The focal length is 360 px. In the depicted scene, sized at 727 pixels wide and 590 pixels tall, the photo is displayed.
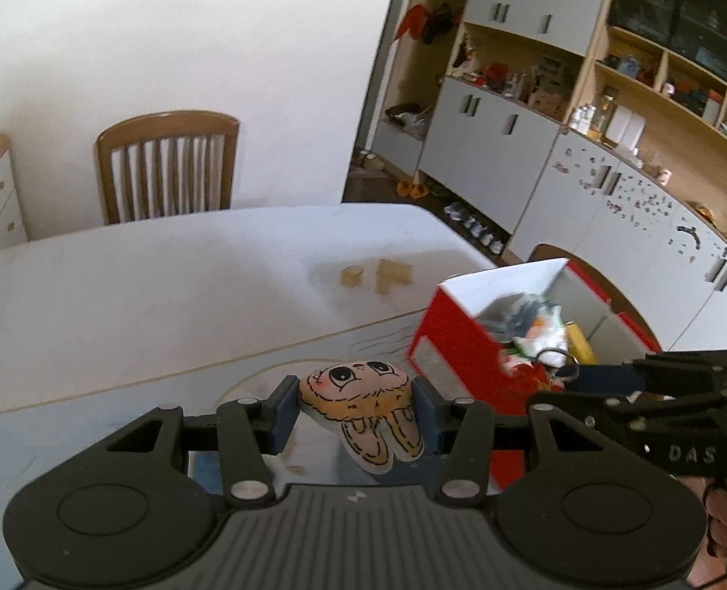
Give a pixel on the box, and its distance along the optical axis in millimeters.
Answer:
(456, 333), 338 millimeters

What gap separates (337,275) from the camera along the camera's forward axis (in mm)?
499

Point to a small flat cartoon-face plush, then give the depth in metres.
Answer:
(364, 406), 0.136 metres

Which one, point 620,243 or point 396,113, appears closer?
point 620,243

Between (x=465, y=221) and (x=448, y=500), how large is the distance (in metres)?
2.61

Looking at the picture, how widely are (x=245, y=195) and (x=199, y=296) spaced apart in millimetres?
986

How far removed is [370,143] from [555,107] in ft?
5.69

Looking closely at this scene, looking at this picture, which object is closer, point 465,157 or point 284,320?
point 284,320

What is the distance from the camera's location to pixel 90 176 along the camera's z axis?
0.87 meters

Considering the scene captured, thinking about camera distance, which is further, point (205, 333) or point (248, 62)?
point (248, 62)

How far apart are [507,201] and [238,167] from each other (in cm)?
168.5

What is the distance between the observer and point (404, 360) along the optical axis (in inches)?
16.11

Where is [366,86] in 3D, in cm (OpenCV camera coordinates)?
(1.5, -80.8, 123.2)

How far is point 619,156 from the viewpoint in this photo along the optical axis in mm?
1465

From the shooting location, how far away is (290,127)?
3.925 ft

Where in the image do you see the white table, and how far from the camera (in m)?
[166,285], 0.403 m

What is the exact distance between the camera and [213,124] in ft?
3.10

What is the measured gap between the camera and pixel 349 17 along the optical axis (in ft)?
3.25

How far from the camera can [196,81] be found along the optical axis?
893 millimetres

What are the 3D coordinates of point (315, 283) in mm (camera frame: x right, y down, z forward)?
(-64, -15, 476)
